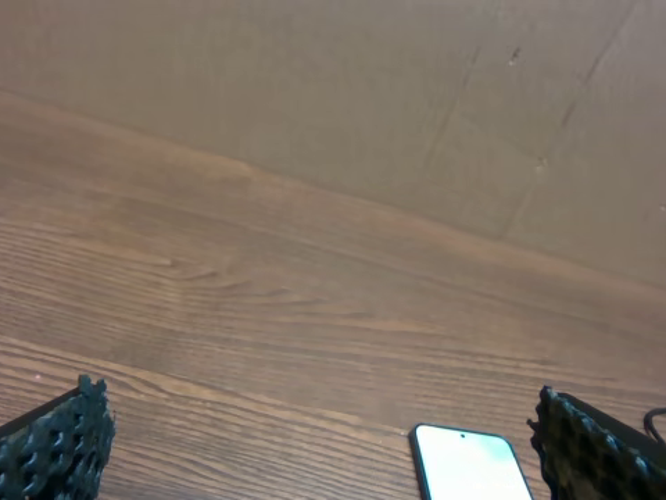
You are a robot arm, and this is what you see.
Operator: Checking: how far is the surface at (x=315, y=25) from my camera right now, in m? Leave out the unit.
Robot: 0.531
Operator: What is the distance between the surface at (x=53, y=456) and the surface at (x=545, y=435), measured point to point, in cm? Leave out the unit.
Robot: 9.3
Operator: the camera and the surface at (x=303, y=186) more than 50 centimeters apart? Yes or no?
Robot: yes
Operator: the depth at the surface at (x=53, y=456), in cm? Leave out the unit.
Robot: 7.5
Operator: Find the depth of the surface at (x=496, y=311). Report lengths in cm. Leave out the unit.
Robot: 48.6
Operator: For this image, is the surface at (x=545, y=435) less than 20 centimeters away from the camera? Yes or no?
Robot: yes
